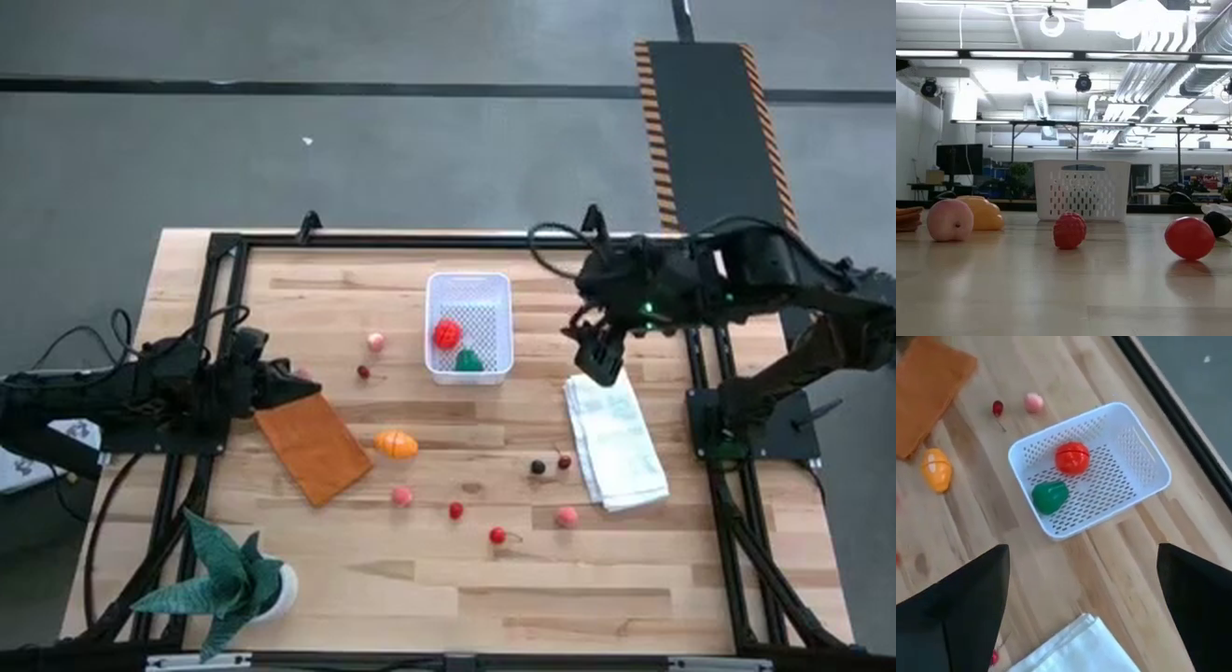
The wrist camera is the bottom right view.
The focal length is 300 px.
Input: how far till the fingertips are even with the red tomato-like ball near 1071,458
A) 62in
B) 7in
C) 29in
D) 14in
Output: D) 14in
